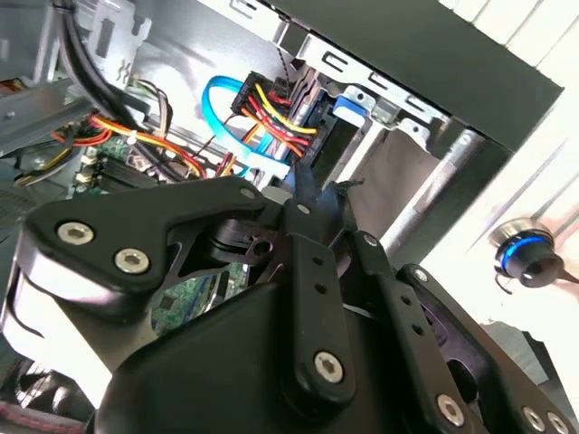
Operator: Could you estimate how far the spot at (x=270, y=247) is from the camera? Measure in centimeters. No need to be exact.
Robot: approx. 12 centimeters
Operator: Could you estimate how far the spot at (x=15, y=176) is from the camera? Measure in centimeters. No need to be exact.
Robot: approx. 35 centimeters
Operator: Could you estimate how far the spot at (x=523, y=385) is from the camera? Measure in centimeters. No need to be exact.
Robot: approx. 9 centimeters
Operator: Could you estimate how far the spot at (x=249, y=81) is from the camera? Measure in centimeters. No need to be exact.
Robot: approx. 19 centimeters
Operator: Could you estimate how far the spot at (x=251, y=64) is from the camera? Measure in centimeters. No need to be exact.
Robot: approx. 32 centimeters
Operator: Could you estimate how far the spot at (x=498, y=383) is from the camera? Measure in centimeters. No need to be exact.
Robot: approx. 8 centimeters
